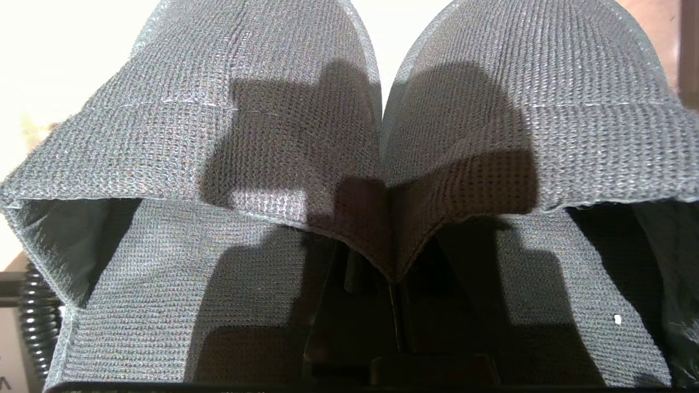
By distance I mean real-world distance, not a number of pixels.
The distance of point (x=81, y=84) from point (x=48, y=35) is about 7 cm.
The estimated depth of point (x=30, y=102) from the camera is 48 cm.
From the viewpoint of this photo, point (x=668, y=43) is 48 cm away.
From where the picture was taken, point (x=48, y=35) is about 47 cm away.
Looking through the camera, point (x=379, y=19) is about 47 cm away.
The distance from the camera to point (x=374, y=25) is 47 cm.
